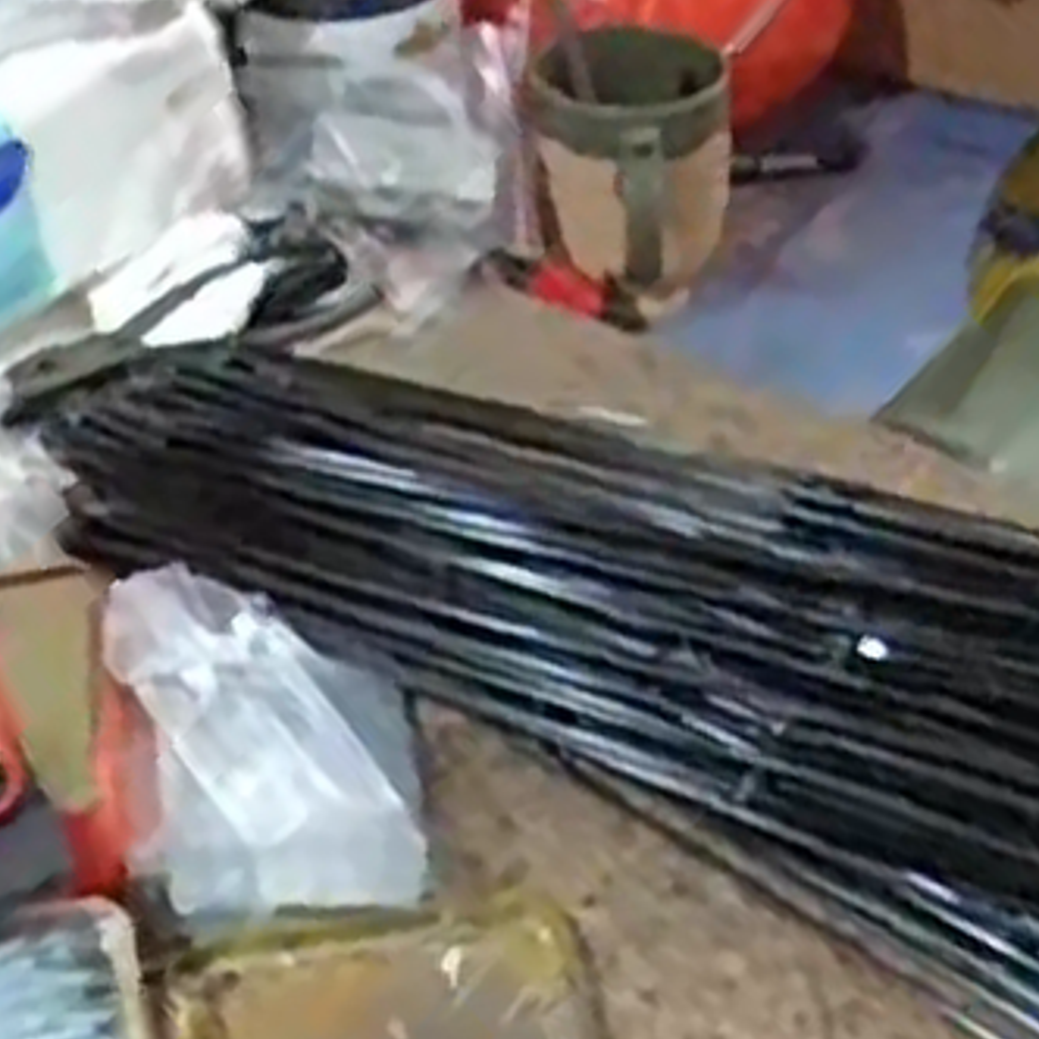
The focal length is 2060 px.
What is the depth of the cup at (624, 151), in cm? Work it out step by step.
Edges: (628, 25), (628, 317)
Physical span ~ 12.2 cm
Span in the image = 317 - 25 = 292 px
Distance = focal length * physical span / span in the image = 2060 * 12.2 / 292 = 86.1 cm
